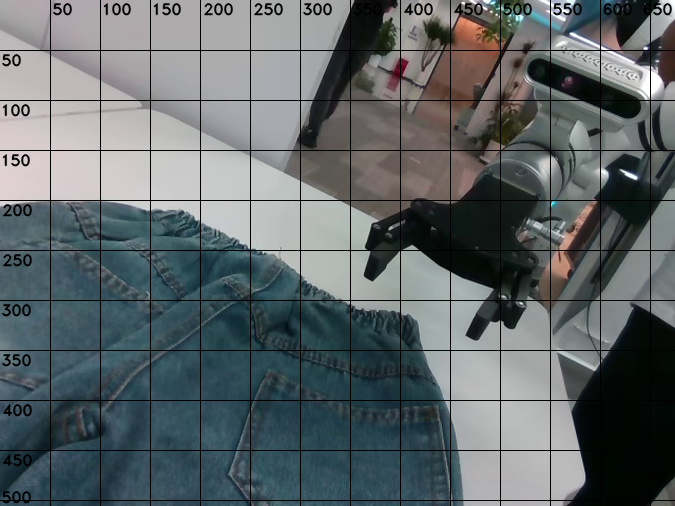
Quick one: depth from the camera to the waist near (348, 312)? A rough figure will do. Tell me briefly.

Somewhere near 48 cm.

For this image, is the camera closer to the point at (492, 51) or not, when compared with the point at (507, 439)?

nope

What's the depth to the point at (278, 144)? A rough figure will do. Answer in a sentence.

It's roughly 89 cm from the lens.

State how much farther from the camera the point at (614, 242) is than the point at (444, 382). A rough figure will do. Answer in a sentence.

I'd say 142 cm.

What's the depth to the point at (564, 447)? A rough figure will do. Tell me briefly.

Looks like 49 cm.

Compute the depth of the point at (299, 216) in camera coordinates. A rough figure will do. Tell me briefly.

Around 73 cm.

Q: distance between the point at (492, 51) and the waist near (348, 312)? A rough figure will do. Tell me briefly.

Looks like 554 cm.

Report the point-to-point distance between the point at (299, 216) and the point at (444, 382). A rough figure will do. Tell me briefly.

Somewhere around 29 cm.

